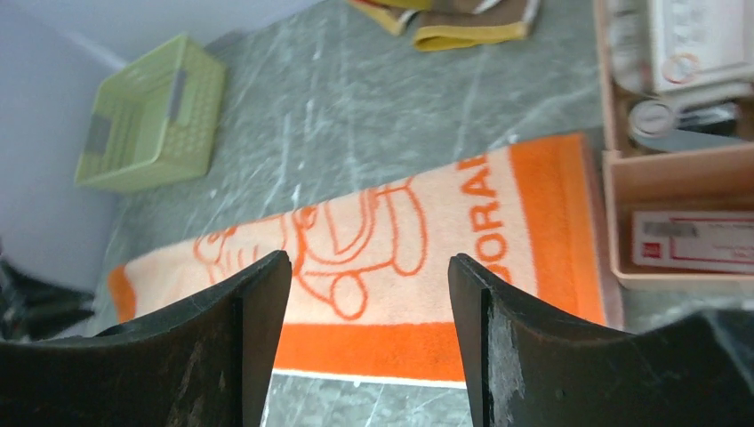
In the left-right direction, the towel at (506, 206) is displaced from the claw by 10 cm to the right.
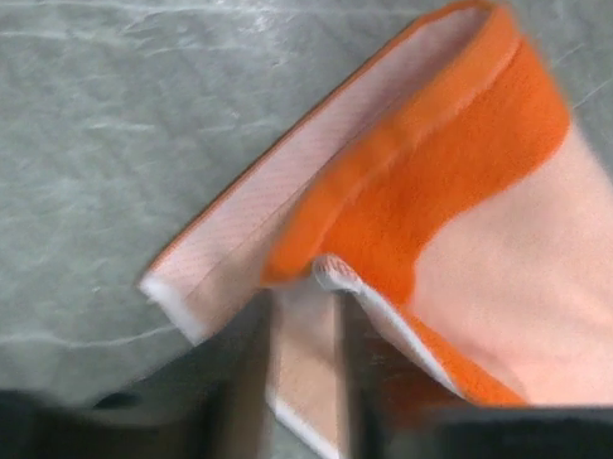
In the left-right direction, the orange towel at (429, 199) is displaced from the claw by 4 cm to the right.
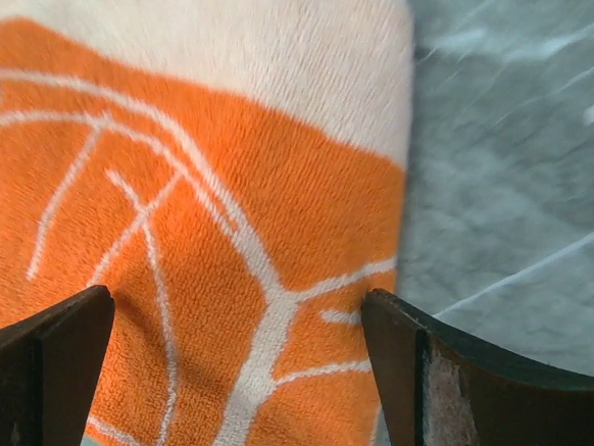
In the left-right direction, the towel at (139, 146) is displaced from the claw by 4 cm to the left.
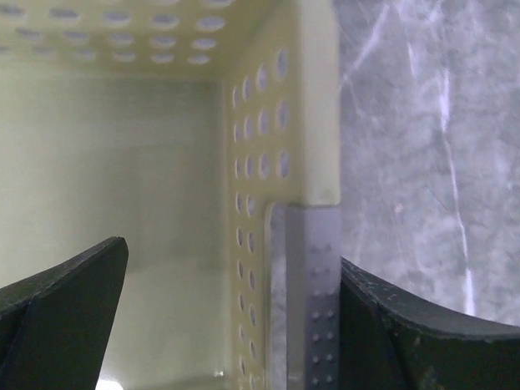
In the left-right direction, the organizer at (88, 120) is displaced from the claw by 6 cm to the left.
